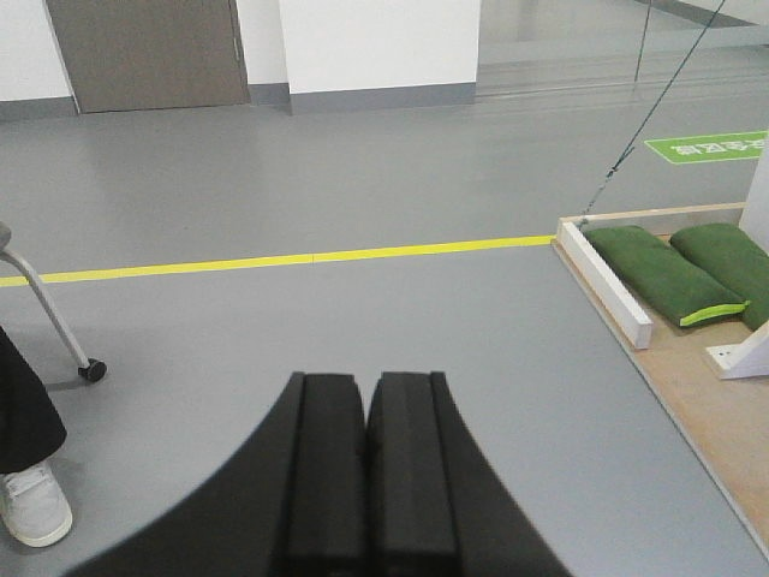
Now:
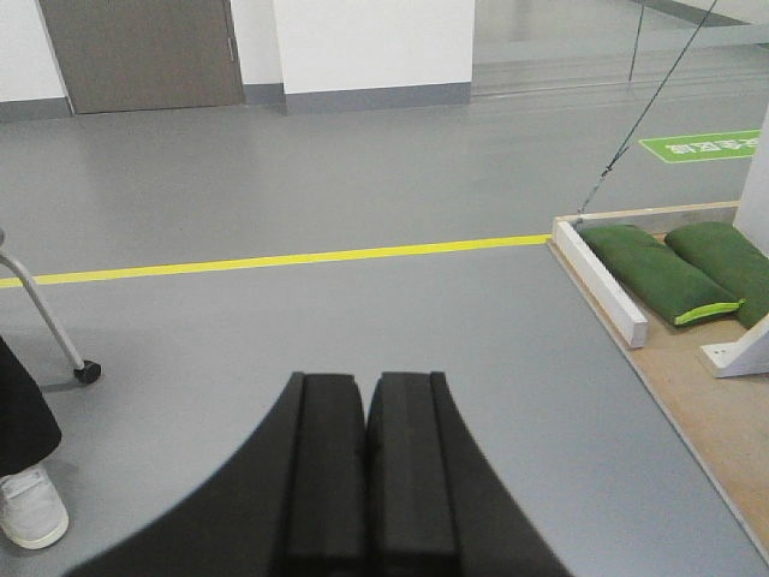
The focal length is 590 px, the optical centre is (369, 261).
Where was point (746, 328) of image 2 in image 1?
[751, 330]
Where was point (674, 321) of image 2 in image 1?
[679, 322]
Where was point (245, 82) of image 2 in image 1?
[250, 82]
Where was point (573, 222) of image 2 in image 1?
[578, 223]
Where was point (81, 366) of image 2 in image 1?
[85, 364]
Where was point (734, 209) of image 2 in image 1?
[740, 211]
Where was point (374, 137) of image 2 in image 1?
[378, 137]
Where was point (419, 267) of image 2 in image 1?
[423, 267]
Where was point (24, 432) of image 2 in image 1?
[29, 429]
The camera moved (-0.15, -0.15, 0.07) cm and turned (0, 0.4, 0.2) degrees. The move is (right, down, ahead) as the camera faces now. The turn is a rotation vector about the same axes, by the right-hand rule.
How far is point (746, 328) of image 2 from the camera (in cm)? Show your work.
Match in image 1: (751, 330)
Lens distortion: small
Without the rotation = (751, 330) rotated by (0, -0.4, -0.2) degrees = (745, 328)
Shift in x = 745 - 746 = -1 px, too small to triangulate
Depth: about 144.5 cm
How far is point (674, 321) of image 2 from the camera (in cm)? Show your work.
Match in image 1: (679, 322)
Lens distortion: small
Without the rotation = (679, 322) rotated by (0, -0.4, -0.2) degrees = (674, 321)
Shift in x = 674 - 674 = 0 px, too small to triangulate
Depth: about 143.3 cm
